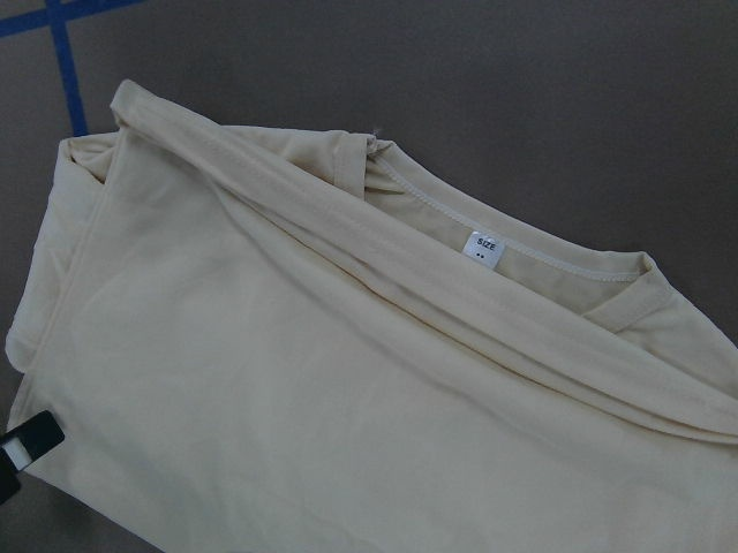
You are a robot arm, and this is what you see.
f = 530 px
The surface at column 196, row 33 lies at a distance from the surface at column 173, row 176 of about 83 millimetres.
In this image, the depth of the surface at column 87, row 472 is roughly 344 millimetres.
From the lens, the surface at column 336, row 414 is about 322 millimetres away.
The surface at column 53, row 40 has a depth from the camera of 316 millimetres.
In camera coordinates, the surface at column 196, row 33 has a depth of 305 millimetres.
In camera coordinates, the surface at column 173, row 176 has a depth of 318 millimetres.
